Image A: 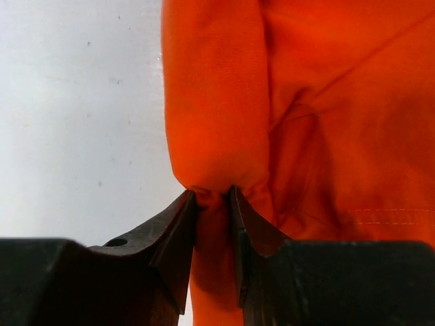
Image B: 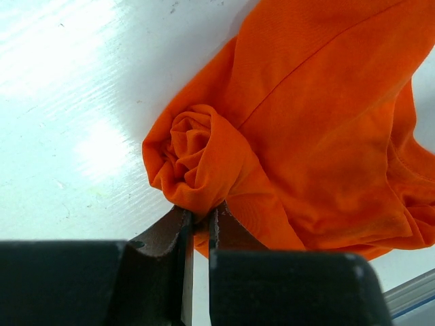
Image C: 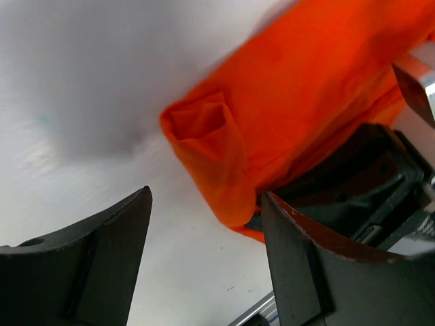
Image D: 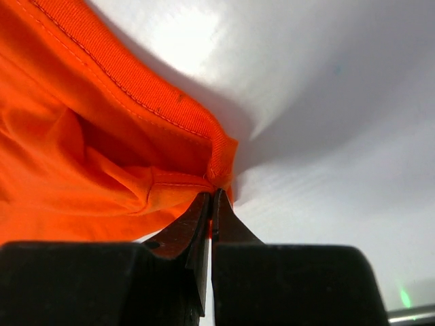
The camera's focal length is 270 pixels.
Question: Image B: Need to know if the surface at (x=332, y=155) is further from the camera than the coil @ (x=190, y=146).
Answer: yes

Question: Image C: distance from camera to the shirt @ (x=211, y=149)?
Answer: Somewhere near 156 mm.

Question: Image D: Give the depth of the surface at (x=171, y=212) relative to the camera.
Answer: Estimated at 169 mm.

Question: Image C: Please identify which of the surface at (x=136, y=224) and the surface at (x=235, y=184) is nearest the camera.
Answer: Should be the surface at (x=136, y=224).

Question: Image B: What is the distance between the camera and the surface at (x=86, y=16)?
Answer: It's about 116 mm away.

